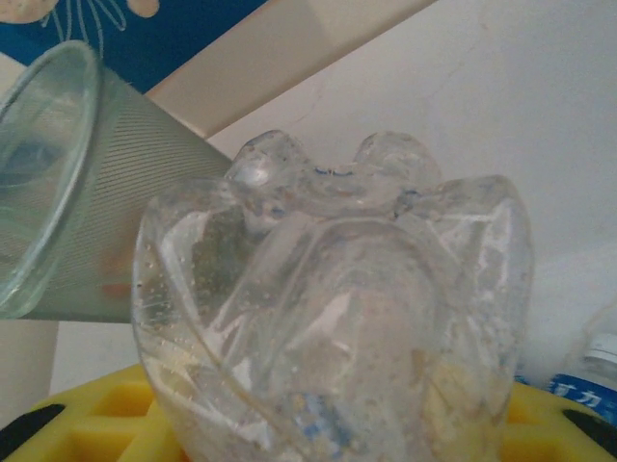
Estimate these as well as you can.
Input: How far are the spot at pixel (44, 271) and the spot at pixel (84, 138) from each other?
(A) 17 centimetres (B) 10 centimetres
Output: (B)
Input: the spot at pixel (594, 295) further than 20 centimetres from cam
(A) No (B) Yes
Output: (B)
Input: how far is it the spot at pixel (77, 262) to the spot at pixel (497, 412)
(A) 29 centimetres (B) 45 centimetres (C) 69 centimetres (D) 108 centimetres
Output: (A)
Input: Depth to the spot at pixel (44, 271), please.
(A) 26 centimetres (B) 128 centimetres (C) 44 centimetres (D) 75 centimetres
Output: (A)
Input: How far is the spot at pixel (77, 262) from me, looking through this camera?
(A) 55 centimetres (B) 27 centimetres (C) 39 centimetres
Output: (B)
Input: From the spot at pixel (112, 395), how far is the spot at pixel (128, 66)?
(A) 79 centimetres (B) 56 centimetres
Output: (B)
